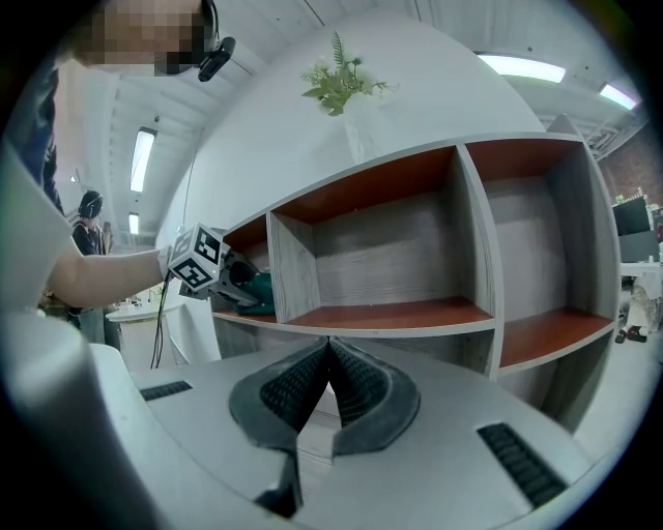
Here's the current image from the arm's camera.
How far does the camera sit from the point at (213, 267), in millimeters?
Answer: 227 mm
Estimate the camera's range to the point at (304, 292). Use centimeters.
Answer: 31.9 cm
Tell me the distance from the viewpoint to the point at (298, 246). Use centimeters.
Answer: 32.8 cm
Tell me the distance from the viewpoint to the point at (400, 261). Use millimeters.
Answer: 287 mm
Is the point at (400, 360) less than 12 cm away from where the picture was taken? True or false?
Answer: true
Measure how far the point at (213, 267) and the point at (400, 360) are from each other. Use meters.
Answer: 0.285 m
